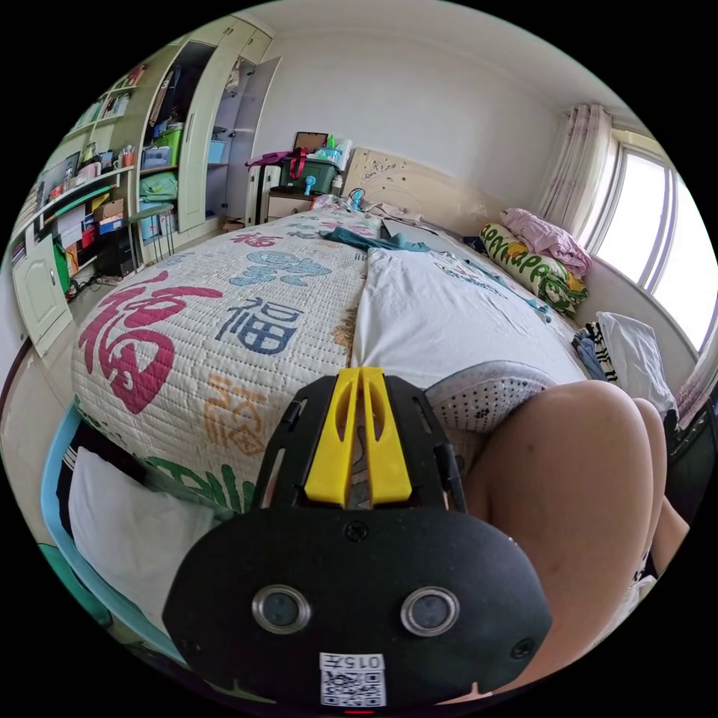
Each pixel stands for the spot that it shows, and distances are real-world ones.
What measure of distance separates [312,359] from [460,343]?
0.824 feet

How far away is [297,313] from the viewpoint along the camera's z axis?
0.303 metres

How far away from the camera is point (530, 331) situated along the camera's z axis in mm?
508

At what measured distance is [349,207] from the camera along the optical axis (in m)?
1.679

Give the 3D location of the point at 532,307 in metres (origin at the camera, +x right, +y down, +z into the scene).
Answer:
(0.790, -0.268, 0.749)

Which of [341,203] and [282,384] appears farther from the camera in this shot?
[341,203]

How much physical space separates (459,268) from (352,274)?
56.2 centimetres

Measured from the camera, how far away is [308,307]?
0.328m

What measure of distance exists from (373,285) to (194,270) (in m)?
0.375

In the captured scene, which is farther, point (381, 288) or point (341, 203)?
point (341, 203)

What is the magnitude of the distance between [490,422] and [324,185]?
9.354 ft

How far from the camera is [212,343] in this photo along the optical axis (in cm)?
21.7

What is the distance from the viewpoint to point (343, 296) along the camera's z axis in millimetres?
389

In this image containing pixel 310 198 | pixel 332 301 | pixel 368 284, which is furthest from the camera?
pixel 310 198

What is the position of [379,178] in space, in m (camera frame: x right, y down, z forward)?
(0.243, -2.408, 2.046)

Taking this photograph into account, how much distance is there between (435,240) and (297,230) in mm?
1076

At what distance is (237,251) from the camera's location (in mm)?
430

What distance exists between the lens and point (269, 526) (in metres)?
0.045

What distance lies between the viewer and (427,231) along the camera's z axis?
174.5 centimetres

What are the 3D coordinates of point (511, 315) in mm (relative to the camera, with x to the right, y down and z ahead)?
(465, -156, 541)

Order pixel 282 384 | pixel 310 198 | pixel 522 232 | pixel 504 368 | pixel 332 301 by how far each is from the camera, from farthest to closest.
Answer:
pixel 310 198 > pixel 522 232 > pixel 332 301 > pixel 282 384 > pixel 504 368

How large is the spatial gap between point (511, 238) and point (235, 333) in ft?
8.485

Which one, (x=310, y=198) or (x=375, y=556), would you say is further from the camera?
(x=310, y=198)
